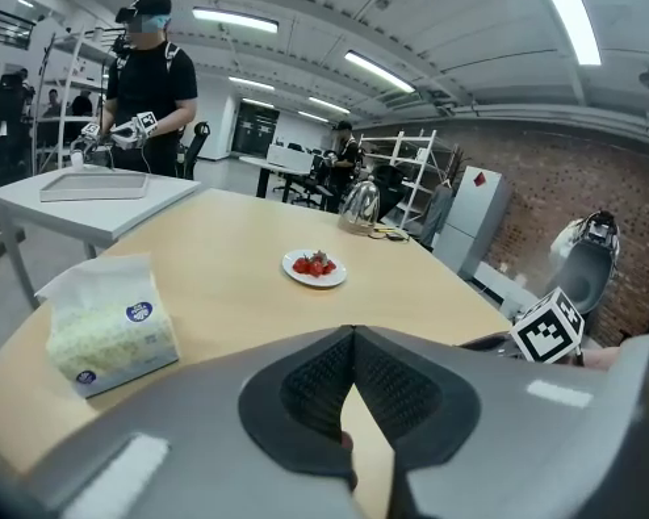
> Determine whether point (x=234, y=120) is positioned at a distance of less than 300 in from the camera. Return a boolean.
True
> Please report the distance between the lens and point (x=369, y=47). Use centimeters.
184.7
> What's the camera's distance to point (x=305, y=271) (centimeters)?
43.8
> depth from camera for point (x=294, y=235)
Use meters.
0.620
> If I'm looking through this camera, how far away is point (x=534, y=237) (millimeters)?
1673
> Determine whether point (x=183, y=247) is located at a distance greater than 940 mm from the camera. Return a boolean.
False
